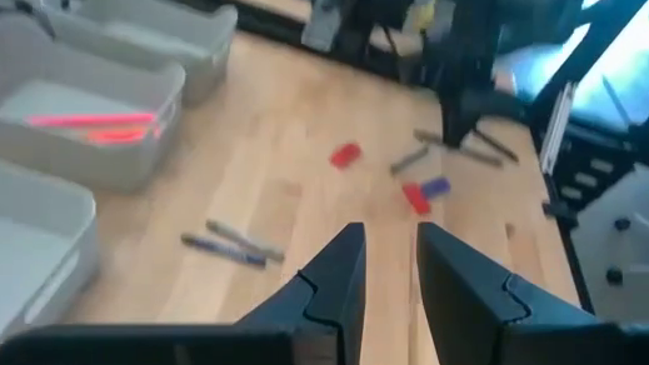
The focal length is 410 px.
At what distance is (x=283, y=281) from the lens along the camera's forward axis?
415 mm

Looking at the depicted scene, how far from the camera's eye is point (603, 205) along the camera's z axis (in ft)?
6.387

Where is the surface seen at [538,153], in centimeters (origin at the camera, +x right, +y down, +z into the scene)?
(37.2, -5.1, 67.4)

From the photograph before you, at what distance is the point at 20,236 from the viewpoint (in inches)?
14.99

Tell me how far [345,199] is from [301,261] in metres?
0.106

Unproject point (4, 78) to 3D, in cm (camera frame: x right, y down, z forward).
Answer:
(-34.6, -11.3, 46.0)

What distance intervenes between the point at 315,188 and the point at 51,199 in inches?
10.39

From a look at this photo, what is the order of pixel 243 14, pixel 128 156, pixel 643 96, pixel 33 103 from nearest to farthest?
1. pixel 128 156
2. pixel 33 103
3. pixel 243 14
4. pixel 643 96

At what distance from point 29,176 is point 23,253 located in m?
0.082

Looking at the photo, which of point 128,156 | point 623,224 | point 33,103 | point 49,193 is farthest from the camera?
point 623,224

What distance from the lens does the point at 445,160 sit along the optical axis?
0.599m

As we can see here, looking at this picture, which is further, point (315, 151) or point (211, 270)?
point (315, 151)

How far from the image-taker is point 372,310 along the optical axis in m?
0.417

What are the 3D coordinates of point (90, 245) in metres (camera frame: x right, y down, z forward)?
(-0.188, 0.051, 0.341)

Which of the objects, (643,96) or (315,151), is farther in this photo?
(643,96)

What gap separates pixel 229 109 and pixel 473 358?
525mm

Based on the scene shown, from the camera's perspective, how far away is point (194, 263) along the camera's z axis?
1.331 feet

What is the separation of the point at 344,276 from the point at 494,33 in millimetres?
404

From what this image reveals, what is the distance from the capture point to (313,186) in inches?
19.84

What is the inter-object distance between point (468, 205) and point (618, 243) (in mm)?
1722

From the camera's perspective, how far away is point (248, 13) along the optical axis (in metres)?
0.694

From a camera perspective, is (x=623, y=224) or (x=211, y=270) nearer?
(x=211, y=270)

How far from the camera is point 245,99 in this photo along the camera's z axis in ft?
1.888
